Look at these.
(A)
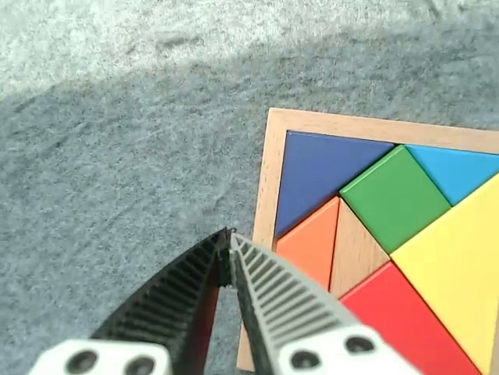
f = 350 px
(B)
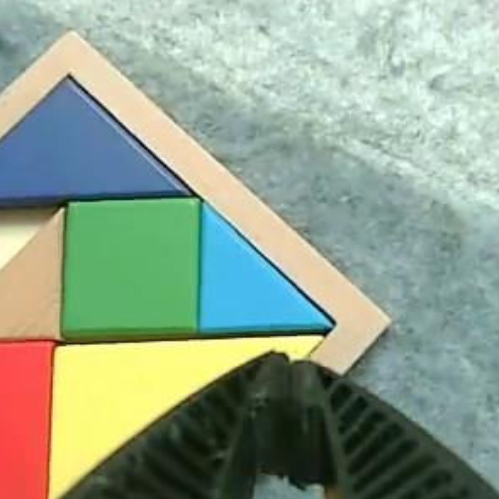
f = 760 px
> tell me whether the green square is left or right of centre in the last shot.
Left.
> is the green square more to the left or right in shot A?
Right.
